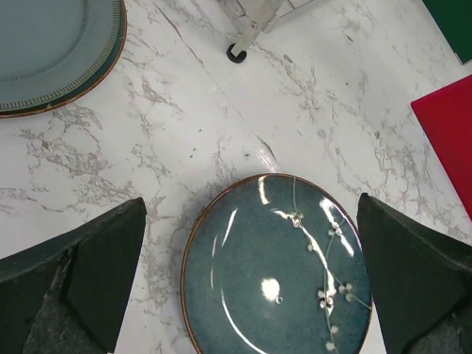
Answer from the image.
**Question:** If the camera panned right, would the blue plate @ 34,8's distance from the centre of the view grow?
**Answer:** yes

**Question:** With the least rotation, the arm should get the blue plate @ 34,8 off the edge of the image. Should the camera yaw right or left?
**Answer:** right

